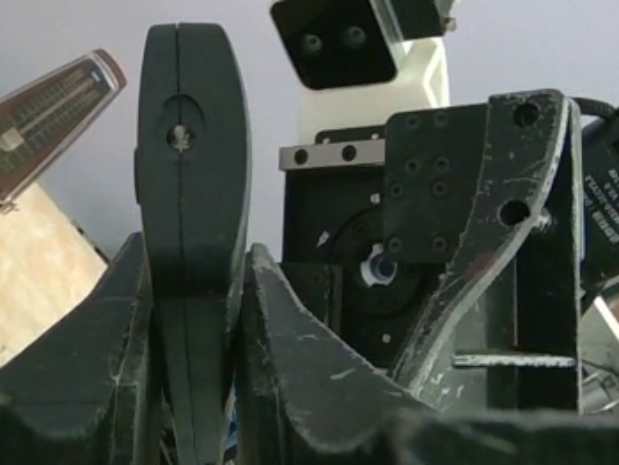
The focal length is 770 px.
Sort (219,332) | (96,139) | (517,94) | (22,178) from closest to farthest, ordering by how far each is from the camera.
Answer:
(219,332)
(517,94)
(22,178)
(96,139)

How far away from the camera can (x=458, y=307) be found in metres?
0.195

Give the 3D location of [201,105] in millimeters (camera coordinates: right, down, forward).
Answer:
(-14, -16, 97)

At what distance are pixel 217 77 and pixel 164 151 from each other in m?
0.012

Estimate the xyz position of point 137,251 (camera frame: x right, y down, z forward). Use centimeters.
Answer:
(-3.1, 0.3, 13.5)

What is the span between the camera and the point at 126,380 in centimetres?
9.0

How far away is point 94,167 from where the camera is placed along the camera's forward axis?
0.855 meters

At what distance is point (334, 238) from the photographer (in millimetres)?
287

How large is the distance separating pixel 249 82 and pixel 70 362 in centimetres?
75.0

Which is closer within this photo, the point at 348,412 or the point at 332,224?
the point at 348,412

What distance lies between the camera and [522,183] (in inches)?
8.69

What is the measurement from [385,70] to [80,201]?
65.8 cm

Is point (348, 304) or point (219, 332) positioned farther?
point (348, 304)

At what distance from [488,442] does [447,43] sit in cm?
79.7

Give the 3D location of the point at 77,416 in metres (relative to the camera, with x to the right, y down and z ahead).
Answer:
(-0.022, 0.017, 0.071)

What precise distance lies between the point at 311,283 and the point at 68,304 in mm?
519

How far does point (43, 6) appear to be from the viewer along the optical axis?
0.769m

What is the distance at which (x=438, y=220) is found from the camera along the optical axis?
0.254 meters

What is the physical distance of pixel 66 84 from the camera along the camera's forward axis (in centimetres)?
58.9

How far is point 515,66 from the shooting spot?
32.03 inches

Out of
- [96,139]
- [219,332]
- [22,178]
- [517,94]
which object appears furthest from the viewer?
[96,139]

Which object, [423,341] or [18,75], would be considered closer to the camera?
[423,341]

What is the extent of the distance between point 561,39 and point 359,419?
2.613 ft
